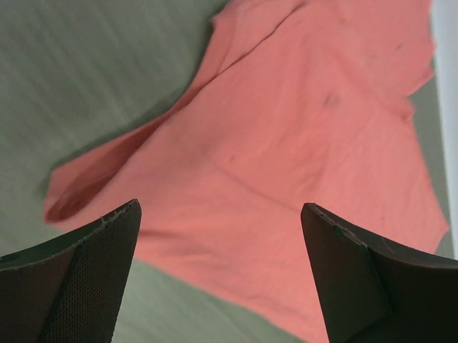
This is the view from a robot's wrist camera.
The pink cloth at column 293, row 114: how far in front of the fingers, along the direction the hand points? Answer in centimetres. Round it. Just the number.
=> 16
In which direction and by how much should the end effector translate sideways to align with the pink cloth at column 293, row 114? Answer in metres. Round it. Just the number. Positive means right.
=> +0.07
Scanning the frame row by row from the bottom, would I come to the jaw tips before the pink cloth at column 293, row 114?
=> yes
